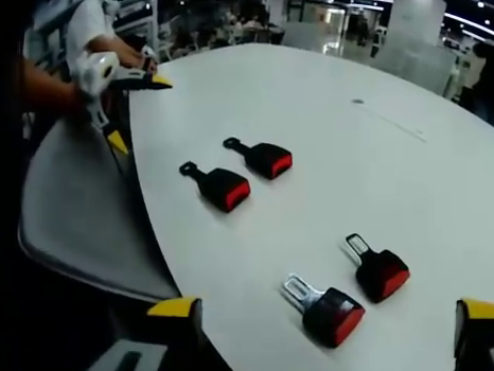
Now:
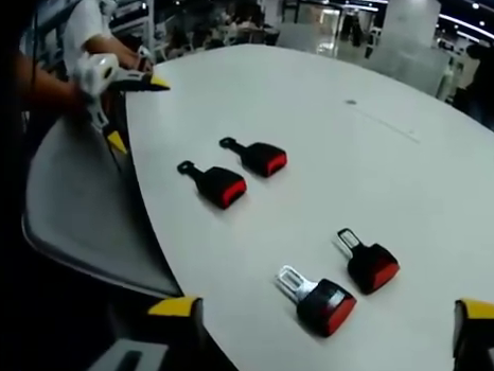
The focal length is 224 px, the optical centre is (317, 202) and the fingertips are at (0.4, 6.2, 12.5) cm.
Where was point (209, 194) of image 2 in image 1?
[212, 197]
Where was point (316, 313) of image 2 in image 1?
[323, 323]
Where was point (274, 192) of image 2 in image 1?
[278, 195]
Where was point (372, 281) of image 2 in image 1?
[382, 289]
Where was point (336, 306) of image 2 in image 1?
[344, 316]
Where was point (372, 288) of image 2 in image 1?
[381, 297]
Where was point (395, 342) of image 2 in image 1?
[404, 352]
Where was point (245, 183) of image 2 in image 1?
[249, 186]
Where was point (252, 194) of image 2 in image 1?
[256, 197]
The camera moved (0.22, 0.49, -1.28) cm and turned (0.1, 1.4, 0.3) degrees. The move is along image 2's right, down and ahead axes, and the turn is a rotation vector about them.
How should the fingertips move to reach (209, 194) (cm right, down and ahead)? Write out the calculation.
Match in image 1: (212, 197)
Lens distortion: small
Corrected for the turn = (212, 197) rotated by (-0.1, -1.4, -0.3) degrees = (205, 198)
Shift in x = 205 - 209 = -4 px, too small to triangulate
Depth ≈ 30.0 cm
Right of the camera ≈ -15.8 cm
Down from the camera ≈ -1.2 cm
Offset = (right, down, depth) - fingertips = (-15.8, -1.2, 30.0) - (0.4, 6.2, 12.5) = (-16.2, -7.4, 17.5) cm
Between the fingers? no
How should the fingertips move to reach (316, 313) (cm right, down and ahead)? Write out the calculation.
Match in image 1: (323, 323)
Lens distortion: too large to triangulate
Depth ≈ 19.7 cm
Right of the camera ≈ -0.1 cm
Down from the camera ≈ 10.6 cm
Offset = (right, down, depth) - fingertips = (-0.1, 10.6, 19.7) - (0.4, 6.2, 12.5) = (-0.5, 4.4, 7.2) cm
Between the fingers? no
